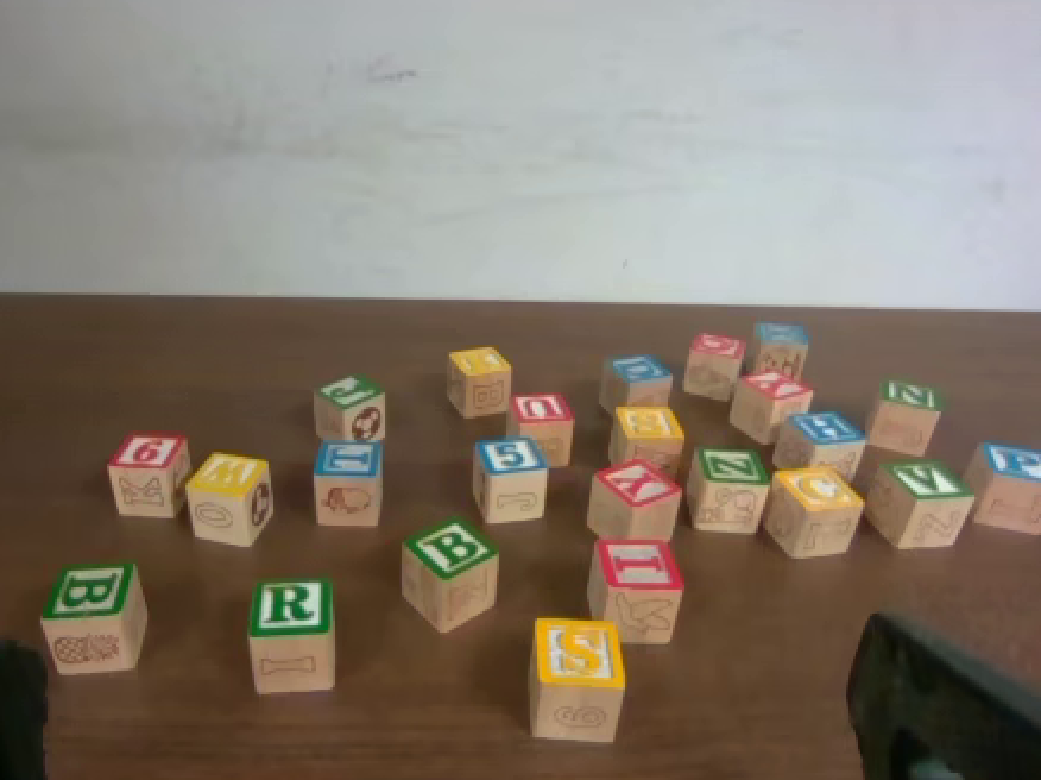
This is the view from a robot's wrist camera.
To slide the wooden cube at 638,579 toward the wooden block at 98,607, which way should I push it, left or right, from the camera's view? Left
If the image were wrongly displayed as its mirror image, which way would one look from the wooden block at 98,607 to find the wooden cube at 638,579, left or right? Left
